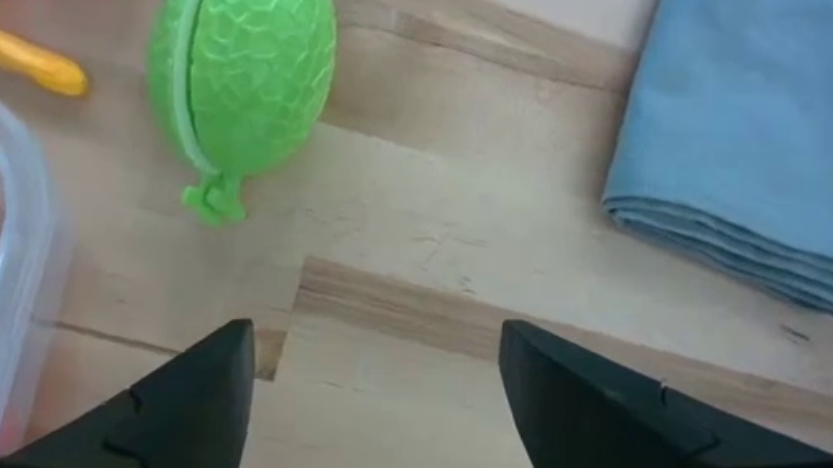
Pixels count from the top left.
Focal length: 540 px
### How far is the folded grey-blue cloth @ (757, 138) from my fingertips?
16.2 centimetres.

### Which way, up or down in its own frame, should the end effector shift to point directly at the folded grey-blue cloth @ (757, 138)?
Up.

